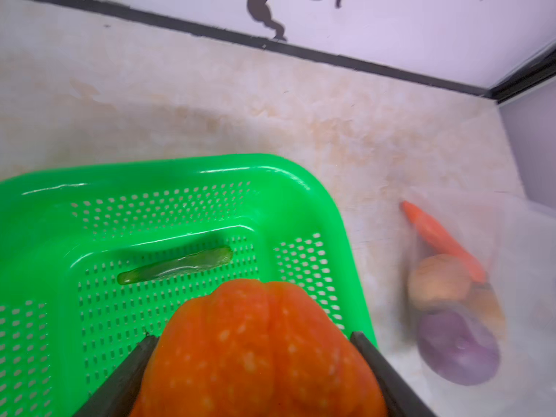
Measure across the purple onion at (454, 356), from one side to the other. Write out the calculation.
Real size ≈ 7.0 cm
Edge pixels: (445, 378), (470, 317)
Size in pixels = √((470 − 445)² + (378 − 317)²) = 66 px
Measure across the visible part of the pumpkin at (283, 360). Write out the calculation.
Real size ≈ 5.9 cm
Edge pixels: (149, 360), (363, 360)
Size in pixels = 363 − 149 = 214 px
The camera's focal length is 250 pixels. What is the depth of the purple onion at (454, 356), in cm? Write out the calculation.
Depth = focal length × real size / size in pixels = 250 × 7.0 / 66 = 26.5 cm
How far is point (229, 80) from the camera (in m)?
0.317
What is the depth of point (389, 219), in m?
0.358
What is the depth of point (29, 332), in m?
0.176
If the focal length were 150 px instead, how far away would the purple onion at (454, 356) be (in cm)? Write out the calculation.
Depth = focal length × real size / size in pixels = 150 × 7.0 / 66 = 15.9 cm
